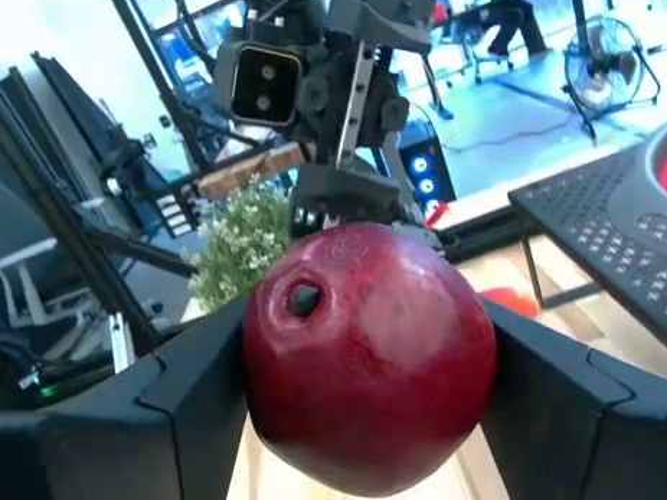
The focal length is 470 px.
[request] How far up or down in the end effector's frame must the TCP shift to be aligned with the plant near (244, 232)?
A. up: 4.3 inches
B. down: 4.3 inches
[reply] B.
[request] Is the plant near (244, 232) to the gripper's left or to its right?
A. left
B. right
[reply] A.
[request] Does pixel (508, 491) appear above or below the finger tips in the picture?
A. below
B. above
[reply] A.
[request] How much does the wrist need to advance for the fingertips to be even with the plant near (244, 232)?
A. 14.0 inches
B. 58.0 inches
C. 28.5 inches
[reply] A.
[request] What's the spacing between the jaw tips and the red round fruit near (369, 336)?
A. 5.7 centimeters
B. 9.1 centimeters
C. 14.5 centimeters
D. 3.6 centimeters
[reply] D.
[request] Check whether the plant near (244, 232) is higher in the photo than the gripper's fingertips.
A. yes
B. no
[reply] A.
